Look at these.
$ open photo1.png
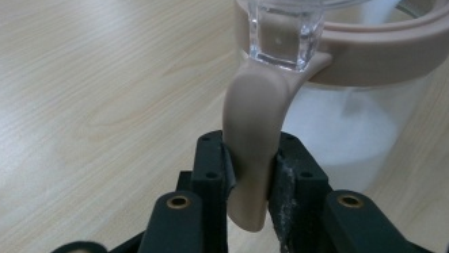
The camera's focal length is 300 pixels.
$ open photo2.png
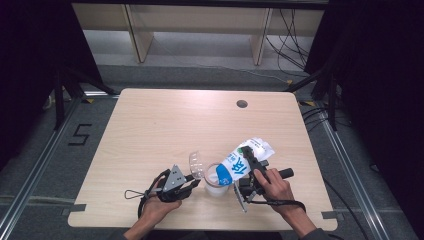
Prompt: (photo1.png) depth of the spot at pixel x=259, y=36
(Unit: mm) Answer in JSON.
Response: {"answer_mm": 65}

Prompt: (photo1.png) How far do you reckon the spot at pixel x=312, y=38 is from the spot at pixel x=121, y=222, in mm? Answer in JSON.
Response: {"answer_mm": 127}

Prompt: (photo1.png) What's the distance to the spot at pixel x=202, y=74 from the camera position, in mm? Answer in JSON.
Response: {"answer_mm": 231}

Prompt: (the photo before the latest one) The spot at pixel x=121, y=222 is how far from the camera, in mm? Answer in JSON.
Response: {"answer_mm": 145}

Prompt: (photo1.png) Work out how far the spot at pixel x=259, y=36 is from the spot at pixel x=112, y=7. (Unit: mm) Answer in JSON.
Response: {"answer_mm": 318}

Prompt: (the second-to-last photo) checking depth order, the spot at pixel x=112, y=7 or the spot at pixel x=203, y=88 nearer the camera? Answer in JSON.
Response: {"answer": "spot at pixel x=203, y=88"}

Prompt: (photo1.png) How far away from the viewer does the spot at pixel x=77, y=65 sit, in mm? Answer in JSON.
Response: {"answer_mm": 251}

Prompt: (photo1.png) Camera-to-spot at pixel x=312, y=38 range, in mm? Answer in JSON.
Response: {"answer_mm": 65}

